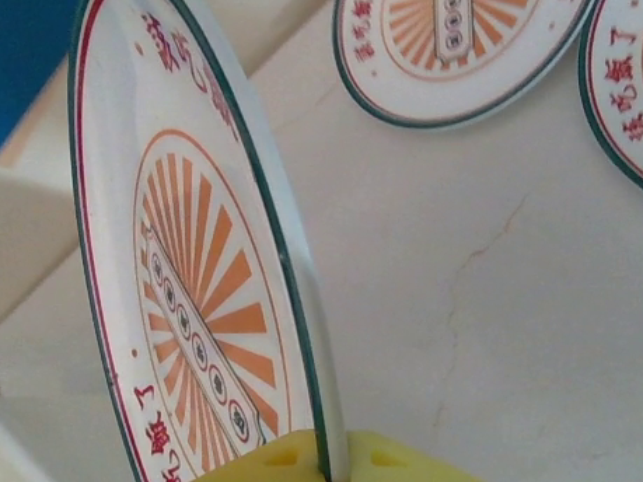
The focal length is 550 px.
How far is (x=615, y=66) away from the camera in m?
0.285

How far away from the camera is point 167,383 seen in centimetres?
19.1

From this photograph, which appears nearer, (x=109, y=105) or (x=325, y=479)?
(x=325, y=479)

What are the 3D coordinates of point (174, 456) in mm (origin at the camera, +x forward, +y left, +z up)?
(191, 52, -76)

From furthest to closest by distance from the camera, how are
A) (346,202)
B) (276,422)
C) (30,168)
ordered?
(30,168), (346,202), (276,422)

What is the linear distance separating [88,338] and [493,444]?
1.472 ft

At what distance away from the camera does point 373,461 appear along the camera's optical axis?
79 millimetres

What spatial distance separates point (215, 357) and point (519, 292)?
0.689 ft

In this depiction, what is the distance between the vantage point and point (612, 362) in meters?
0.274

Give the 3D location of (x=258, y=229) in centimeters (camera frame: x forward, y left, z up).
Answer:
(11.9, 1.3, 0.2)

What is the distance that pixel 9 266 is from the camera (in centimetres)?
62.3

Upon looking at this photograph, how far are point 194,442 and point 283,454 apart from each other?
0.109 metres

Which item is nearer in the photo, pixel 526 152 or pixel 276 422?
pixel 276 422

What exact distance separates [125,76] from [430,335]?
0.245m

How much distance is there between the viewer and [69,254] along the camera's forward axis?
0.638m

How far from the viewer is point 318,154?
0.414 m

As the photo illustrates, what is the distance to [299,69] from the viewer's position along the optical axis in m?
0.435

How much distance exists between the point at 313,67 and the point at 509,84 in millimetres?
159

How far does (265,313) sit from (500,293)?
22.4 cm

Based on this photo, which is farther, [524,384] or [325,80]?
[325,80]

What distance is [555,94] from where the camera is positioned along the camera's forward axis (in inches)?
12.14

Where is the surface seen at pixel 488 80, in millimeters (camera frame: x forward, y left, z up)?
(333, -101, 96)

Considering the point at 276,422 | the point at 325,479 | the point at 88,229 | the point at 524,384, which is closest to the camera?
the point at 325,479
